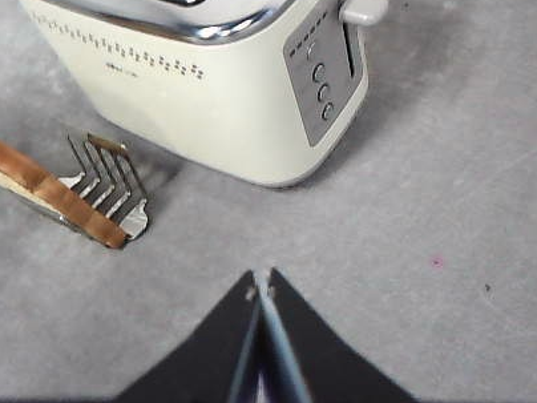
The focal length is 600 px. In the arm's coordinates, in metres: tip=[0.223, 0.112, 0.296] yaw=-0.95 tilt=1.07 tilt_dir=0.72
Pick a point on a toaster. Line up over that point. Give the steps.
Toaster: at (212, 25)
Where the gripper would land: below the picture
Gap right in the picture ≈ -0.048 m
Gap up in the picture ≈ 0.231 m
Picture right, in the arm's axes = (cos(yaw), sin(yaw)) = (cos(-0.95), sin(-0.95)) = (0.582, -0.813)
Picture up, in the arm's axes = (-sin(yaw), cos(yaw)) = (0.813, 0.582)
Move = gap right * picture right + gap up * picture up = -0.048 * (0.582, -0.813) + 0.231 * (0.813, 0.582) = (0.160, 0.173) m
New position = tip + move = (0.223, 0.112) + (0.160, 0.173) = (0.383, 0.285) m
Distance to move = sqrt(0.160^2 + 0.173^2) = 0.236 m
Lined up before the move (within 0.02 m)? 0.236 >= 0.02, so no
